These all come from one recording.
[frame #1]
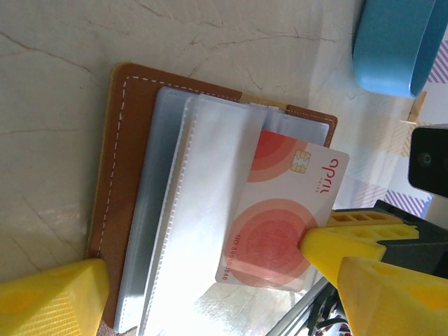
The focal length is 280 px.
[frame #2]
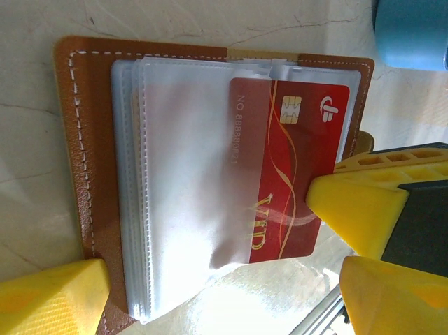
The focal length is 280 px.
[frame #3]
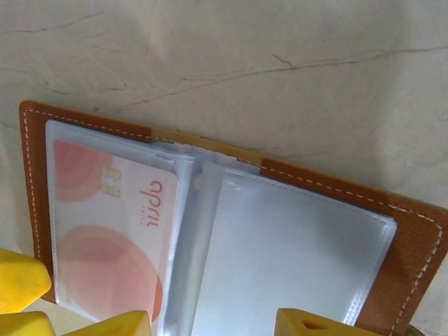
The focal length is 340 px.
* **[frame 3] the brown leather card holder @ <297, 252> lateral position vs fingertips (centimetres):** 2.9 to the right
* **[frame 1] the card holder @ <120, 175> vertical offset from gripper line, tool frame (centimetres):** 3.3 up
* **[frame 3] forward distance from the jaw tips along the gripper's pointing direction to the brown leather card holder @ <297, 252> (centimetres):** 2.6
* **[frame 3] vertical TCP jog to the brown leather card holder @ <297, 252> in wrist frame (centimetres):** 0.7 up
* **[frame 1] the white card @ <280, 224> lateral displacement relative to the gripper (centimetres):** 3.1 to the right
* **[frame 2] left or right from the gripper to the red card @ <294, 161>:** right
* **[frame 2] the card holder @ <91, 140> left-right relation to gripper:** left
